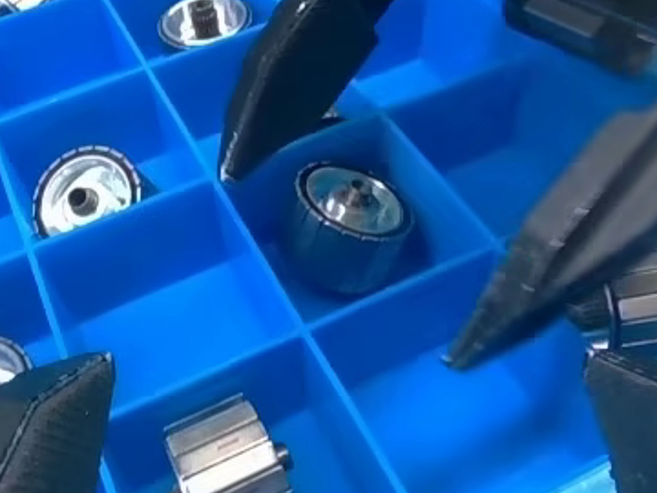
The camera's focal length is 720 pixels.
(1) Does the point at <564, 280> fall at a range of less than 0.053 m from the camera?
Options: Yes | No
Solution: No
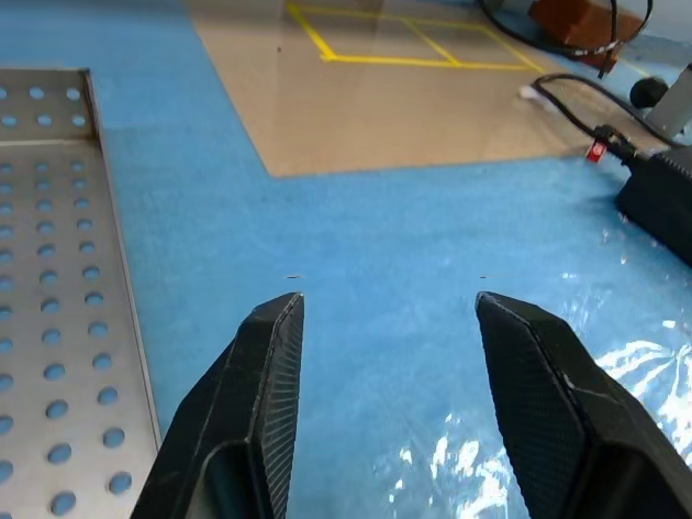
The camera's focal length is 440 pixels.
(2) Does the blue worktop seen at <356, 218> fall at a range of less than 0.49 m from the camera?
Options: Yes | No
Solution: Yes
